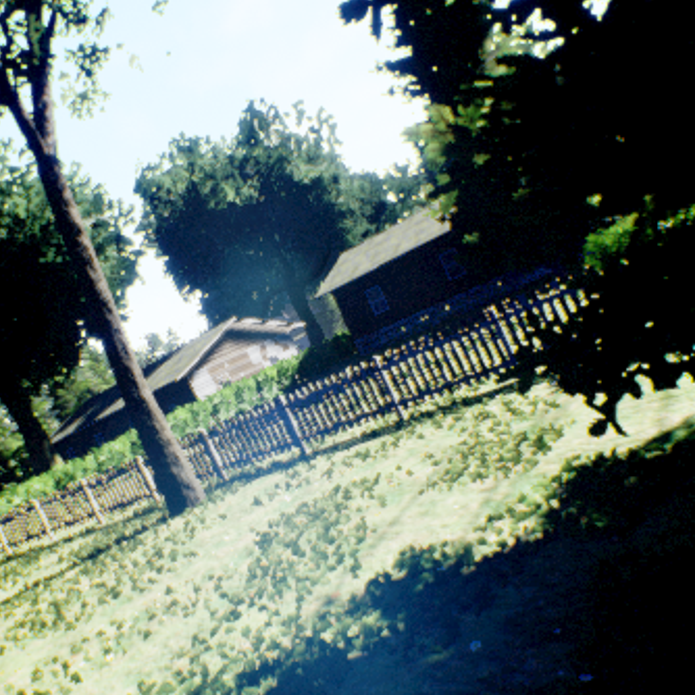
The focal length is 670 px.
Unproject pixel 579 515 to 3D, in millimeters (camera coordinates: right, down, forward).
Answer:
(1860, 1381, 5677)

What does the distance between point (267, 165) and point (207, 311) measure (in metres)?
16.1

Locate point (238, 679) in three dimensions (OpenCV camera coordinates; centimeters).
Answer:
(-88, 264, 513)

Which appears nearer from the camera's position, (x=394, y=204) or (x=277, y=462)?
(x=277, y=462)

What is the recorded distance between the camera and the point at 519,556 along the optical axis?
5.32 metres

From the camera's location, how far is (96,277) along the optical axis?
46.6ft

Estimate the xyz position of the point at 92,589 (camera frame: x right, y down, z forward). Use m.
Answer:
(-4.13, 3.93, 10.22)

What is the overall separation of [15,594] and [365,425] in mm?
8247

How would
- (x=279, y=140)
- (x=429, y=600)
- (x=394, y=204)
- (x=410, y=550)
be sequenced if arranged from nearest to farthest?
(x=429, y=600) < (x=410, y=550) < (x=279, y=140) < (x=394, y=204)

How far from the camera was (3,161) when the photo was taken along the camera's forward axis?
134 feet

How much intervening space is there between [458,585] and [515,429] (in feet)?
13.7

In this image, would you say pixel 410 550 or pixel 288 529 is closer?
pixel 410 550

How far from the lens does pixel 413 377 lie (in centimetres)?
1343

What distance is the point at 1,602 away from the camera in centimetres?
1301

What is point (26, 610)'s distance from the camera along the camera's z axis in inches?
439

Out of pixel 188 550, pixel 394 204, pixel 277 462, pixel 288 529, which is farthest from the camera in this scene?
pixel 394 204

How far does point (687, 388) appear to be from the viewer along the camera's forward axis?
7.83 metres

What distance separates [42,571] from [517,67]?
1489cm

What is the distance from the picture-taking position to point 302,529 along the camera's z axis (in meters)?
8.57

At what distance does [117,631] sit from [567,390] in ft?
20.2

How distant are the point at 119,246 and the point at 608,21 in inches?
1736

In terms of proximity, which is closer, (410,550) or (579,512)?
(579,512)

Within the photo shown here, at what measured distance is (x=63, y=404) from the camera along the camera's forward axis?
209 ft
